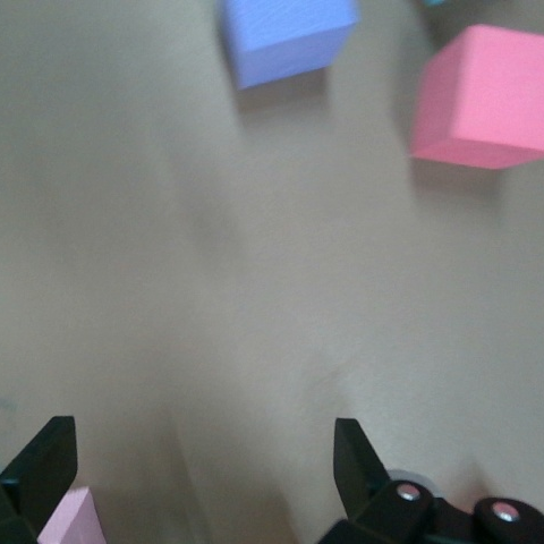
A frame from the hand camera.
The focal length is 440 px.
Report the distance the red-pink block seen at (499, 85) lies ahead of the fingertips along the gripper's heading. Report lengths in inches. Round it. It's 3 in.
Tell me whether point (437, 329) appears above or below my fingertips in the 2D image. Point (437, 329) appears above the fingertips in the 2D image.
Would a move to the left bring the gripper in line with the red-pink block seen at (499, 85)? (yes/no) No
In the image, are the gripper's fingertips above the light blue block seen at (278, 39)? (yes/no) No.
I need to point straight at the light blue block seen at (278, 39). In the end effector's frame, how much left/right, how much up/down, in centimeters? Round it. Aligning the claw with the light blue block seen at (278, 39) in the tool frame takes 3 cm to the right and 18 cm up.
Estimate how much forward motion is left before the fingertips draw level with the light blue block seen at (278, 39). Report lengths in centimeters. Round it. Close to 8 cm.
